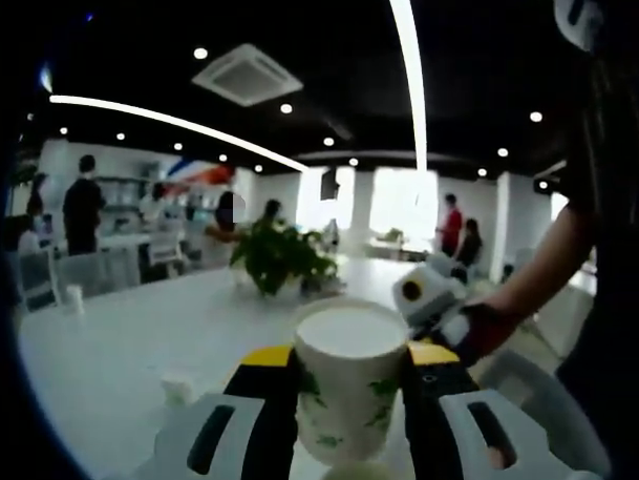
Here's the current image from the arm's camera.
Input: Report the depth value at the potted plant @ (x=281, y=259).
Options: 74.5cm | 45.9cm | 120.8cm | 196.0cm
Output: 74.5cm
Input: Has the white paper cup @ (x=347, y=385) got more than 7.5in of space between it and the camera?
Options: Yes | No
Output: No
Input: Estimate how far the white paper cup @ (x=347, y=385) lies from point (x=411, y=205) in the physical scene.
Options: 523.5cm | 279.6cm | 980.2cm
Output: 523.5cm
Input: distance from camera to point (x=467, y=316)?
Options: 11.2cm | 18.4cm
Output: 18.4cm
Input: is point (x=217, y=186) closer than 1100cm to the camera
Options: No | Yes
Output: Yes
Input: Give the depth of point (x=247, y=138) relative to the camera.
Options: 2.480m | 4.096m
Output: 4.096m
